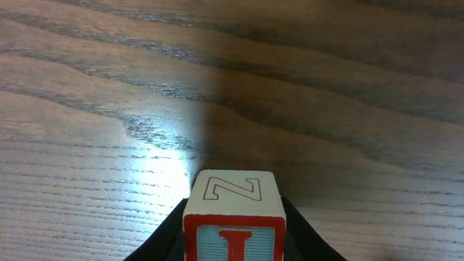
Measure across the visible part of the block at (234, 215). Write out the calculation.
Physical span ≈ 3.0 cm
Edge pixels: (183, 215), (285, 215)
Span in the image = 285 − 183 = 102 px
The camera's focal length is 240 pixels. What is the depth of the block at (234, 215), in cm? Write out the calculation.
Depth = focal length × physical span ÷ span in the image = 240 × 3.0 ÷ 102 = 7.1 cm
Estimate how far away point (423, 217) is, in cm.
9.7
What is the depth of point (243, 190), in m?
0.080
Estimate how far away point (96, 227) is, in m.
0.108
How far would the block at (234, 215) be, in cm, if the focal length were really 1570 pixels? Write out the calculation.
Depth = focal length × physical span ÷ span in the image = 1570 × 3.0 ÷ 102 = 46.2 cm
